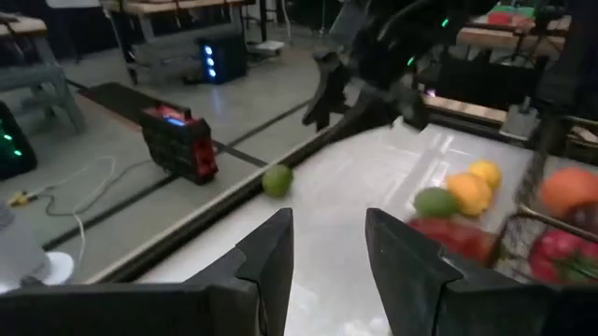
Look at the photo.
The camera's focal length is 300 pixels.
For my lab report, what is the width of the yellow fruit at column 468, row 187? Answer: It's about 4.5cm across.
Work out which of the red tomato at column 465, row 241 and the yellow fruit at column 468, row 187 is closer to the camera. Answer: I'd say the red tomato.
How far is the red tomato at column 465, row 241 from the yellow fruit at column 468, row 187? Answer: Approximately 9.8cm.
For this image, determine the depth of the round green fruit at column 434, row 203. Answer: Around 42.3cm.
